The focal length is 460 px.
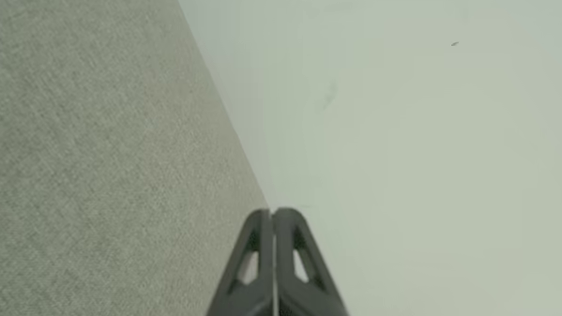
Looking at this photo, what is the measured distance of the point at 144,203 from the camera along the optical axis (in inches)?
9.37

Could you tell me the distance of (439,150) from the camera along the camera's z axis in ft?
2.136

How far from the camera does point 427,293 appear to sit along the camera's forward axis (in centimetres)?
77.9

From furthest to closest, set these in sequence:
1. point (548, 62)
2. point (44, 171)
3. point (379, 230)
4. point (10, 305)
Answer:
point (379, 230)
point (548, 62)
point (44, 171)
point (10, 305)

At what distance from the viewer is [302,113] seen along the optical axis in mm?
634

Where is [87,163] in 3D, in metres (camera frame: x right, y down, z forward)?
(-0.087, 0.003, 0.204)

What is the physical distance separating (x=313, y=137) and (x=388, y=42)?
15.8 cm

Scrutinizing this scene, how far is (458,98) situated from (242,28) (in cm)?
29.5

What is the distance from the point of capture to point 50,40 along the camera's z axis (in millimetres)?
204

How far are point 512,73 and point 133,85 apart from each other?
50.8 cm

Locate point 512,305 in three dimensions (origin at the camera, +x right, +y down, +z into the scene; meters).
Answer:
(0.399, 0.253, 0.780)

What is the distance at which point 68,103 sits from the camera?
8.00 inches

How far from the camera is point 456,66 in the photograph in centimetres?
59.4

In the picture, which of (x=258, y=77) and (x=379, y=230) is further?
(x=379, y=230)

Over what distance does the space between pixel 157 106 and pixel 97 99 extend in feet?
0.198

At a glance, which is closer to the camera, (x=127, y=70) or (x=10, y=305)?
(x=10, y=305)

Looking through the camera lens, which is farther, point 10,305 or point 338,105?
point 338,105

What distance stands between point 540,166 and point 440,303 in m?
0.289

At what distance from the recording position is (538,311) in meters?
0.782

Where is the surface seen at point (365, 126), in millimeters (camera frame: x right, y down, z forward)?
(117, -43, 640)

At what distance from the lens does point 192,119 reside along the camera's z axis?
332 mm

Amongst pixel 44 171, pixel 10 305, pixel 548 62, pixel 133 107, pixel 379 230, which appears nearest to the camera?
pixel 10 305

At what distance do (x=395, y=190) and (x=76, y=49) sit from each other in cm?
54.7
